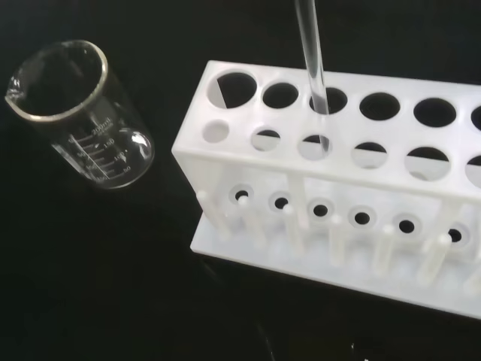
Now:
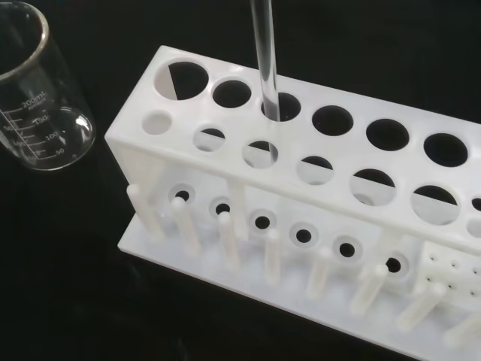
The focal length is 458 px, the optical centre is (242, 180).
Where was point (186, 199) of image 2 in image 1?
[248, 197]
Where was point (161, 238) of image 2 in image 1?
[229, 236]
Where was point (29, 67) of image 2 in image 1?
[95, 99]
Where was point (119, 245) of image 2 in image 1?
[191, 247]
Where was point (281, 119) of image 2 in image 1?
[330, 112]
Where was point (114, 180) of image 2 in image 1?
[179, 190]
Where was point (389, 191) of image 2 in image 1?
[442, 165]
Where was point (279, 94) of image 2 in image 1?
[327, 89]
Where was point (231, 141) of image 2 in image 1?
[286, 138]
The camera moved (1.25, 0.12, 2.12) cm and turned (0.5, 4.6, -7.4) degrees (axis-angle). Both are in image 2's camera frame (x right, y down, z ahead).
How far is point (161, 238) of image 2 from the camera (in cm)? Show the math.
Match in image 1: (229, 236)
Lens distortion: small
Without the rotation = (229, 236) rotated by (-0.5, -4.6, 7.4) degrees = (185, 236)
Disparity in x = 185 - 161 = 24 px
Pixels from centre = 185 - 242 = -57 px
Depth = (focal length * move right - pixels from centre * move ahead) / disparity = (458 * 1.25 - (-57) * 2.12) / 24 = (572.5 - (-120.84)) / 24 = 693.34 / 24 = 28.9 cm
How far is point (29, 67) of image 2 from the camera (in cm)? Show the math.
Match in image 1: (95, 99)
Lens distortion: small
Without the rotation = (95, 99) rotated by (-0.5, -4.6, 7.4) degrees = (66, 80)
Disparity in x = 66 - 29 = 37 px
Pixels from centre = 66 - 242 = -176 px
Depth = (focal length * move right - pixels from centre * move ahead) / disparity = (458 * 1.25 - (-176) * 2.12) / 37 = (572.5 - (-373.12)) / 37 = 945.62 / 37 = 25.6 cm
